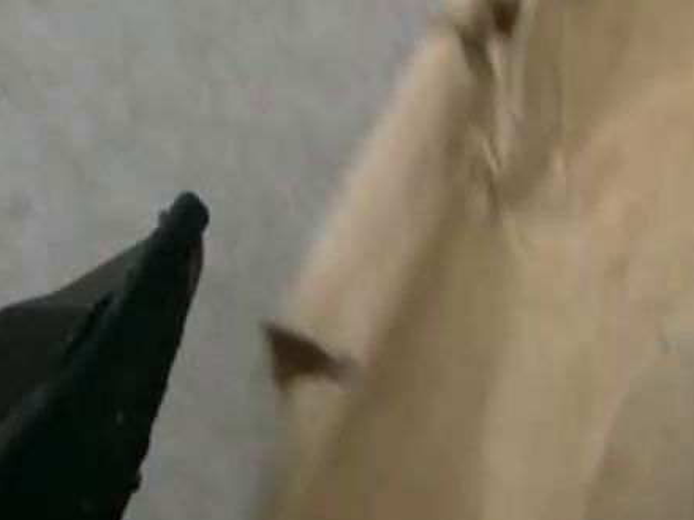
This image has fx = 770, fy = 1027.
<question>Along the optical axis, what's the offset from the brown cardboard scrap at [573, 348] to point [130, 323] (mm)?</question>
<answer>Around -38 mm, I think.</answer>
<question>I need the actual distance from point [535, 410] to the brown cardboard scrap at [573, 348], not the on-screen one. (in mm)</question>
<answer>It comes to 11 mm.</answer>
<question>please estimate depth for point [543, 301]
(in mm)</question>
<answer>The depth is 145 mm.</answer>
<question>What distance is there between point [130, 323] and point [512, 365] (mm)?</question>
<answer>Somewhere around 71 mm.</answer>
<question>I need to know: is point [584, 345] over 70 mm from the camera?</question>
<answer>yes</answer>
